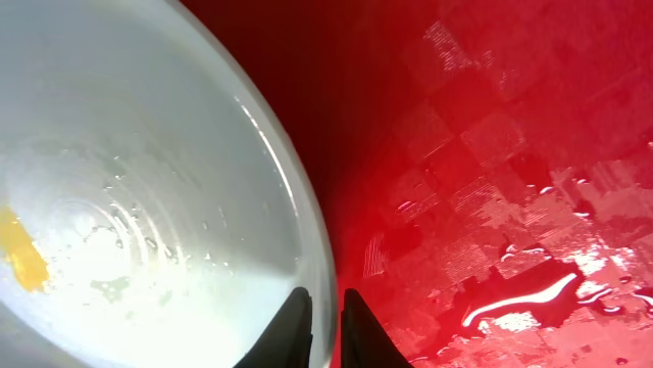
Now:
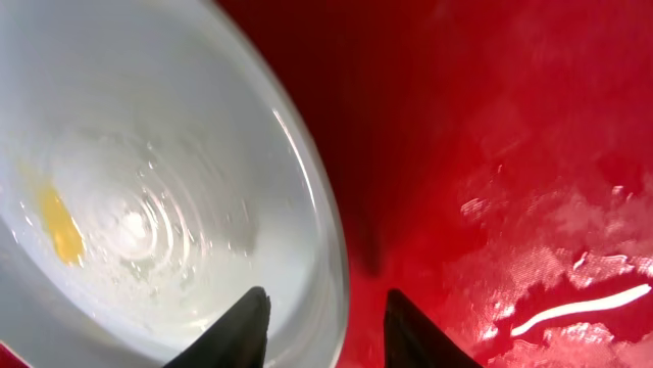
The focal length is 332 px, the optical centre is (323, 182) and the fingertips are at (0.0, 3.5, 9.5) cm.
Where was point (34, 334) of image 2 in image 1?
out of view
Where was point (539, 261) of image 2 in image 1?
[470, 257]
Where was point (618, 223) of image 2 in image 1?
[534, 218]
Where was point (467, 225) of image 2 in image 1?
[403, 226]
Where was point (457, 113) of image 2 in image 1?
[385, 119]
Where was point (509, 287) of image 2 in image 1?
[446, 283]
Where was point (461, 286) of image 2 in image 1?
[403, 285]
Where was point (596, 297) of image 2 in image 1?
[523, 288]
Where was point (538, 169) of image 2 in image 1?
[461, 170]
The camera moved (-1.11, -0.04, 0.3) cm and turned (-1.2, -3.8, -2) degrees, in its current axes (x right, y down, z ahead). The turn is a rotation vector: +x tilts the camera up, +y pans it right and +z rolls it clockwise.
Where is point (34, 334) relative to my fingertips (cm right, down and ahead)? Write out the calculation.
Same point in image 1: out of view, so can't triangulate
Depth ~ 16.2 cm
Right of the camera ~ -14.3 cm
Down from the camera ~ 7.5 cm
Offset = (right, down, depth) - fingertips = (-14.3, 7.5, 16.2) - (0.0, 3.5, 9.5) = (-14.3, 4.0, 6.7) cm
Between the fingers? no
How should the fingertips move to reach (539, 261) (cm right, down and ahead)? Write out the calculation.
Same point in image 1: (470, 257)
Lens distortion: small
Without the rotation = (470, 257) rotated by (1.2, 3.8, 2) degrees = (494, 258)
Disparity in x = 494 - 539 = -45 px
Pixels from centre = 494 - 323 = 171 px
Depth = (focal length * move right - pixels from centre * move ahead) / disparity = (332 * (-1.11) - 171 * 0.3) / (-45) = (-368.52 - 51.3) / (-45) = -419.82 / (-45) = 9.3 cm
Right of the camera = (x - centre x) * depth / focal length = (539 - 323) * 9.3 / 332 = 6.1 cm
Down from the camera = (y - centre y) * depth / focal length = (261 - 182) * 9.3 / 332 = 2.2 cm
Offset = (right, down, depth) - fingertips = (6.1, 2.2, 9.3) - (0.0, 3.5, 9.5) = (6.1, -1.3, -0.2) cm
Between the fingers? no
